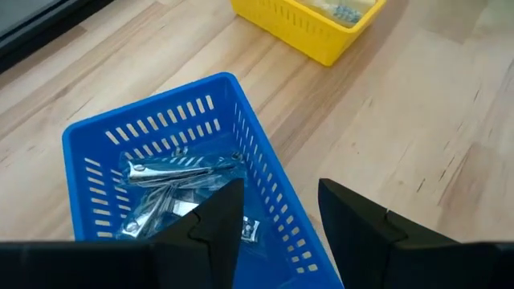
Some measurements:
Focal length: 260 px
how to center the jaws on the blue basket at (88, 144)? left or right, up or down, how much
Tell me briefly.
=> 4.6 inches to the left and 0.0 inches up, roughly.
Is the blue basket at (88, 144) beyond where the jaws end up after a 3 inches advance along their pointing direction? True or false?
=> false
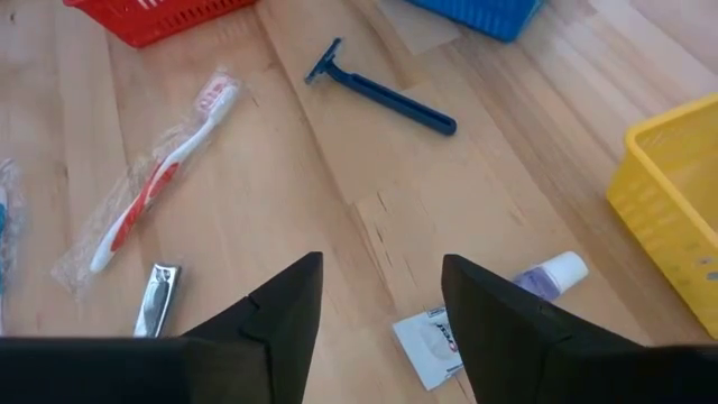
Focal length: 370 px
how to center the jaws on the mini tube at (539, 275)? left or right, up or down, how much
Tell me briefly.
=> 3.1 inches to the right and 1.6 inches down, roughly.
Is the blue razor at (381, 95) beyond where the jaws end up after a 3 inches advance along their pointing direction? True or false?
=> true
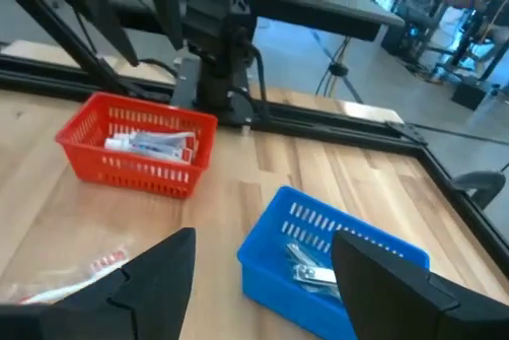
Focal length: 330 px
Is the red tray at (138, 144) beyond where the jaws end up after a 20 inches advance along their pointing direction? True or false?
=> false
